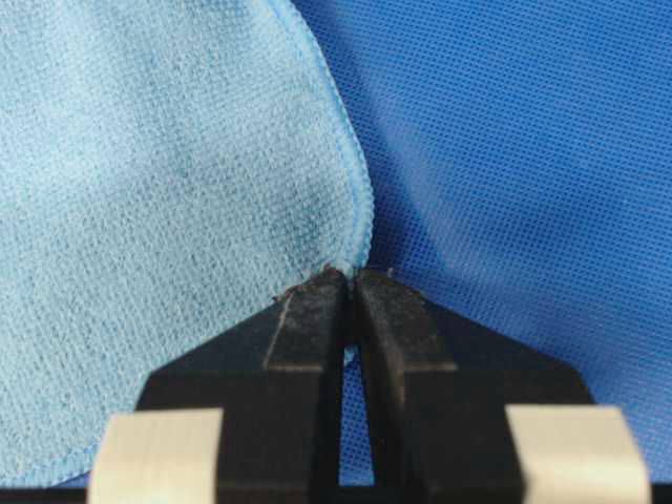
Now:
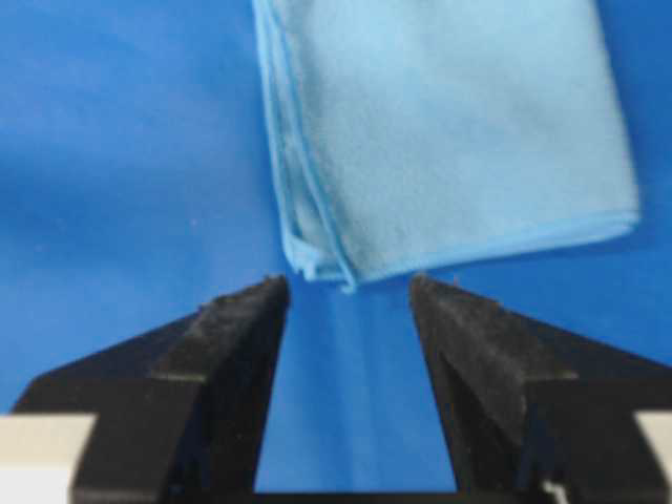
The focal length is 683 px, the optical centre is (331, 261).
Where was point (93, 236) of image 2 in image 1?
out of view
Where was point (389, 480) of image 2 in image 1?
out of view
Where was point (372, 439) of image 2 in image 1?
out of view
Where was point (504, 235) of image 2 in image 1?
out of view
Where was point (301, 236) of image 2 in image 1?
out of view
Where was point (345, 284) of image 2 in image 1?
out of view
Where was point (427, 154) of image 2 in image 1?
out of view
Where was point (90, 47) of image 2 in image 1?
out of view
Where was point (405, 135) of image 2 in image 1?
out of view
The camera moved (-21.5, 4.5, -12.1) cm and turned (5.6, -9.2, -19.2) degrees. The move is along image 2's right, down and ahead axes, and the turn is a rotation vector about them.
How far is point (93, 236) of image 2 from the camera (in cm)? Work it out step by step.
Same point in image 1: out of view, so can't triangulate
Depth by eye ≈ 30.4 cm
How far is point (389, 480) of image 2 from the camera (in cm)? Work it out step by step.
Same point in image 1: out of view, so can't triangulate
Depth by eye ≈ 27.6 cm
